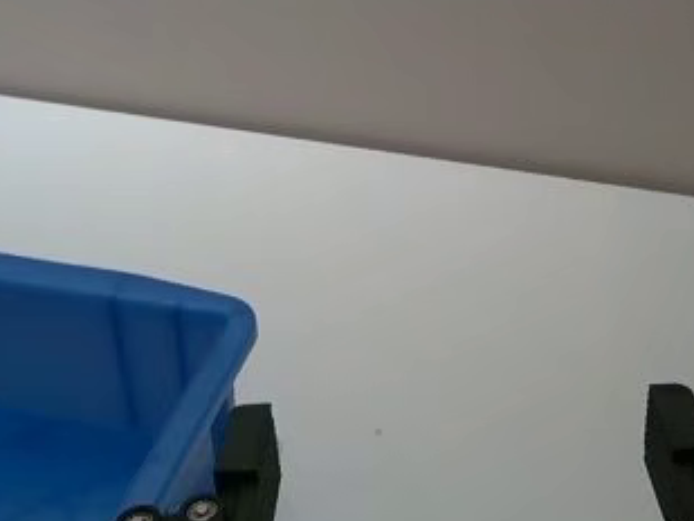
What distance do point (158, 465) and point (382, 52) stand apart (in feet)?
1.024

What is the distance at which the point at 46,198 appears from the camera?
496mm

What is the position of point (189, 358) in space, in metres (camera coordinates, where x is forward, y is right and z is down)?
(0.329, -0.056, 0.035)

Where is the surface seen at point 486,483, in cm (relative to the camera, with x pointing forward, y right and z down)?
(34.6, 5.4, 8.6)

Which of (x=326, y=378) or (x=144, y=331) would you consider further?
(x=326, y=378)

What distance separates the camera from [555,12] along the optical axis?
0.464 metres

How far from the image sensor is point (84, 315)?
1.080ft

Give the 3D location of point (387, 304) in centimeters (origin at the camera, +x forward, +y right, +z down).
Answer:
(42.8, 2.0, 2.1)

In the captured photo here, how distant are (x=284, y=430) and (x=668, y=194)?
0.277 meters

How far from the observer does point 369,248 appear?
0.462 meters

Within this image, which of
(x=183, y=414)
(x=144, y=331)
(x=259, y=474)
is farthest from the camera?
(x=144, y=331)

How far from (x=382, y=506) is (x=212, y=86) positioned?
31.0 centimetres

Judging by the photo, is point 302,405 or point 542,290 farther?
point 542,290

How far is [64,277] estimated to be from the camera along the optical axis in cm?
32.8

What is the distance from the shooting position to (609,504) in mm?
337

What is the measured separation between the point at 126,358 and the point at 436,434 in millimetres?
125

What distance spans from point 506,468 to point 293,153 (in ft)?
0.826

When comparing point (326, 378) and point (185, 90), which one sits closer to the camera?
point (326, 378)

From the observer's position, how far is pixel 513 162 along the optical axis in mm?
526

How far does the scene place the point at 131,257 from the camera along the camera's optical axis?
45.6 cm

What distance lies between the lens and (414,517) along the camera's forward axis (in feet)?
1.098

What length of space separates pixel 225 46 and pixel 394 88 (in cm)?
10.6

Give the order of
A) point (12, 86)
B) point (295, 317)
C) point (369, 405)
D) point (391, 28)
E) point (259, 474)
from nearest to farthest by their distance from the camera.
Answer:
point (259, 474)
point (369, 405)
point (295, 317)
point (391, 28)
point (12, 86)
